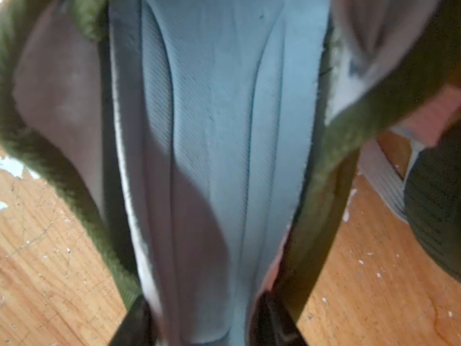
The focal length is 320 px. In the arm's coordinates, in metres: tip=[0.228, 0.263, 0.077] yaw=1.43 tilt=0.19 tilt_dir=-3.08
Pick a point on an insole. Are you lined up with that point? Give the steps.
Insole: pixel (218, 39)
Spot straight below the gripper: (209, 311)
Offset right in the image ≈ 0.002 m
Offset up in the image ≈ 0.074 m
Image right, in the arm's axes = (cos(yaw), sin(yaw)) = (cos(1.43), sin(1.43)) = (0.140, 0.990)
Image up, in the arm's axes = (-sin(yaw), cos(yaw)) = (-0.990, 0.140)
Move = offset right × image right + offset up × image up = 0.002 × (0.140, 0.990) + 0.074 × (-0.990, 0.140) = (-0.073, 0.012) m
Target = tip + move = (0.228, 0.263) + (-0.073, 0.012) = (0.155, 0.275) m
Distance to move = √((-0.073)² + 0.012²) = 0.074 m
Lined up (within 0.02 m)? 0.074 ≥ 0.02, so no
